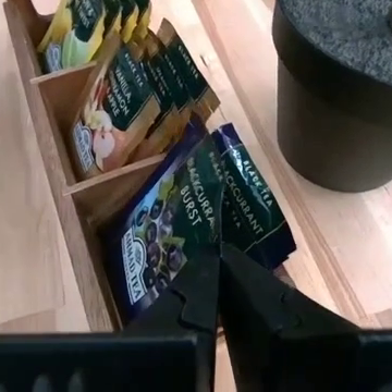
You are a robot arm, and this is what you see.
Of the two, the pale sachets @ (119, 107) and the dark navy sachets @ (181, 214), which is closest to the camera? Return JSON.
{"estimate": "dark navy sachets"}

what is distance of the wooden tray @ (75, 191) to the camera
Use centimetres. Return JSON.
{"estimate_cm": 15.9}

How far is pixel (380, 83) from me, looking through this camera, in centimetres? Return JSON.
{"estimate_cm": 12.5}

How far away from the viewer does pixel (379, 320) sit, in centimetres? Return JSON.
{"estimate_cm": 17.9}

